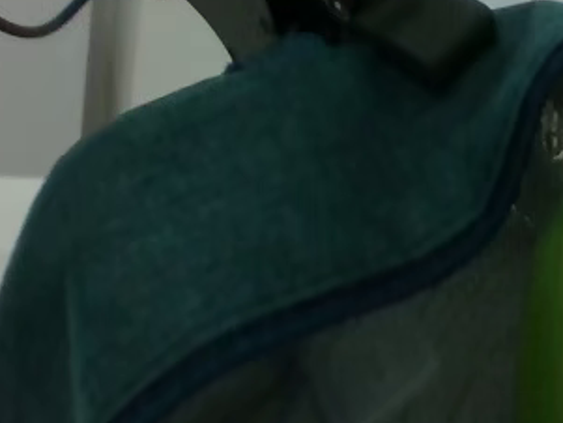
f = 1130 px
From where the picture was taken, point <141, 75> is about 1.105 m away.
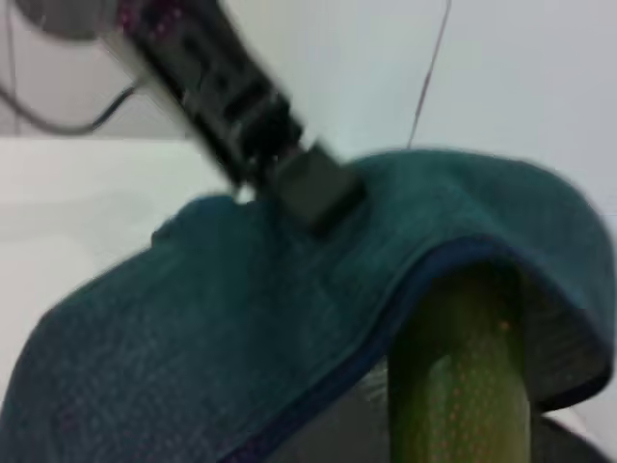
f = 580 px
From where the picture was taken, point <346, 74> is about 0.636 m away.
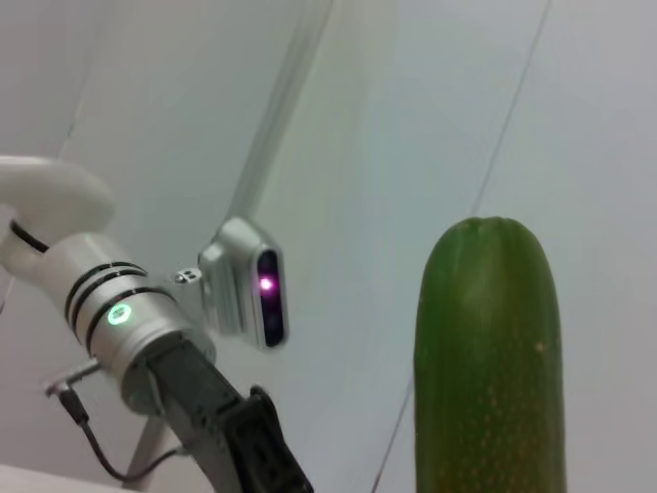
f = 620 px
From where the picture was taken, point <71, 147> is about 1.105 m away.
